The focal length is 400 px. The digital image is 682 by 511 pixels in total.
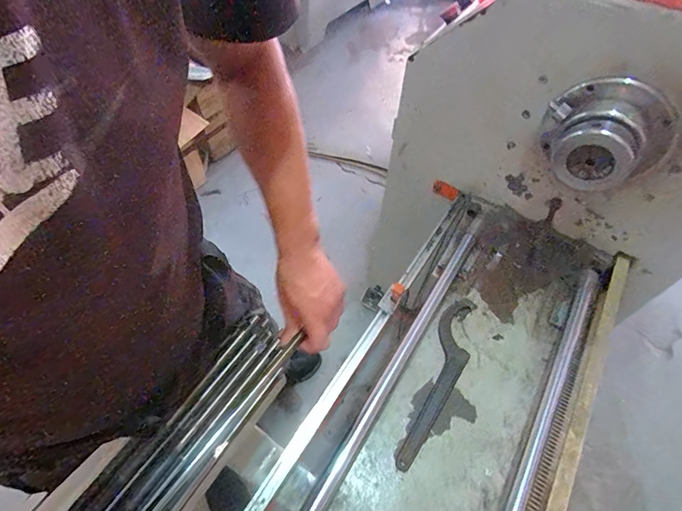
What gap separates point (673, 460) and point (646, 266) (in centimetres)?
86.1

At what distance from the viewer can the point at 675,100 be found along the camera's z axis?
1.937 feet

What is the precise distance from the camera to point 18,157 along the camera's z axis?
0.603 feet

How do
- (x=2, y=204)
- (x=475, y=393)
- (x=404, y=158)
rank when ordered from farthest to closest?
(x=404, y=158) → (x=475, y=393) → (x=2, y=204)

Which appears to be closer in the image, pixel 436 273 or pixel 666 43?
pixel 666 43

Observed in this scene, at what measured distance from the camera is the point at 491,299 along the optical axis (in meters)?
0.78

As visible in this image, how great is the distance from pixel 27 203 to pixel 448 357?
0.66m

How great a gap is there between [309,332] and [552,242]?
2.086 ft

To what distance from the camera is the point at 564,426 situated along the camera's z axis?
660 mm

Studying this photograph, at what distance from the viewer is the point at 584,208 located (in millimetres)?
795

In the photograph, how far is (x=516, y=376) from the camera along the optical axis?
696 millimetres

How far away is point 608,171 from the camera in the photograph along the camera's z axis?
0.66 meters

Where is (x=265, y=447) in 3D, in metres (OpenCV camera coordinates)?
(-0.123, 0.314, 0.647)

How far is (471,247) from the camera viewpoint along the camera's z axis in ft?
2.72

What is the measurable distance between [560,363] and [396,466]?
1.151 feet

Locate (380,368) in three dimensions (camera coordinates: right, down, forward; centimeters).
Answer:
(12.7, 36.5, 128.4)

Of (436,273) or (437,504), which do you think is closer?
(437,504)

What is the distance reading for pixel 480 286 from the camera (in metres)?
0.79

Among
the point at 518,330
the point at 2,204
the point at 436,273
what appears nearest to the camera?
the point at 2,204

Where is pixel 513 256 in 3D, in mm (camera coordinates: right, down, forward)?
(371, 2, 853)

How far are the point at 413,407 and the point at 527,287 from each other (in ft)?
1.14

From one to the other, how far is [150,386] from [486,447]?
506 millimetres

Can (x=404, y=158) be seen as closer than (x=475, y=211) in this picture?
No
